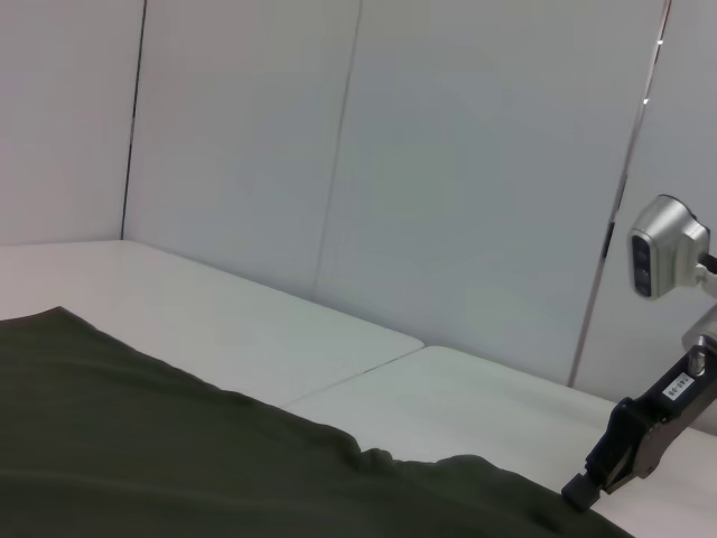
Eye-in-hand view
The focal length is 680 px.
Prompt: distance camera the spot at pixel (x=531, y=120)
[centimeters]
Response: 78.2

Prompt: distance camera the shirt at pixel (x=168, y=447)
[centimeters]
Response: 48.5

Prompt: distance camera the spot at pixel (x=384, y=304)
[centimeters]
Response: 89.4

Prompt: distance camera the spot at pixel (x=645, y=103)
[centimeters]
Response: 72.2

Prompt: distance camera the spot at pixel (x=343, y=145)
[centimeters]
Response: 90.7

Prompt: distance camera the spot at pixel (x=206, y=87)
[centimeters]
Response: 100.8

